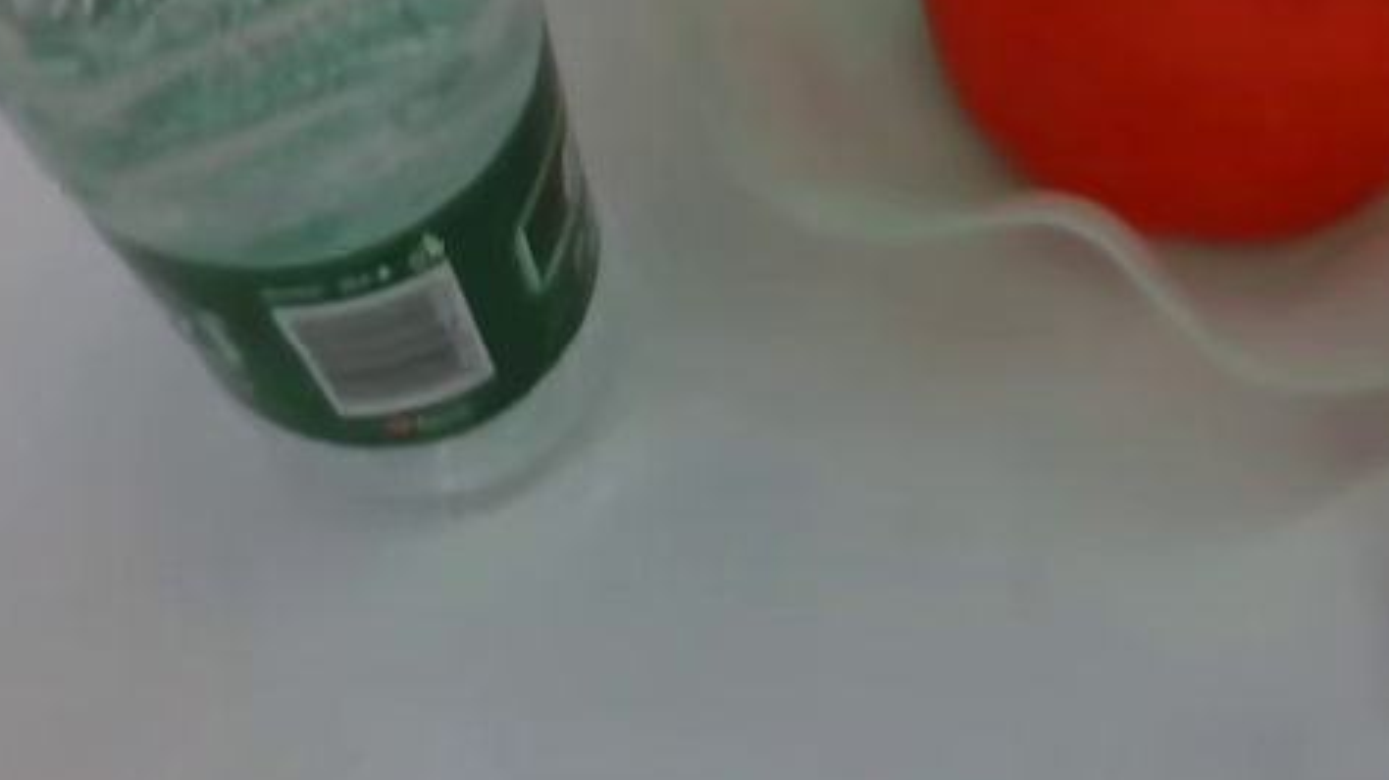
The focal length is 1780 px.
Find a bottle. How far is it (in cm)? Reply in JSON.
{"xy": [348, 163], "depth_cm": 19.0}
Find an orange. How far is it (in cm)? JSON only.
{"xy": [1213, 1], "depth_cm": 25.0}
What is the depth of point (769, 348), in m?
0.281
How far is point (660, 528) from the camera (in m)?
0.270
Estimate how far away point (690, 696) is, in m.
0.261
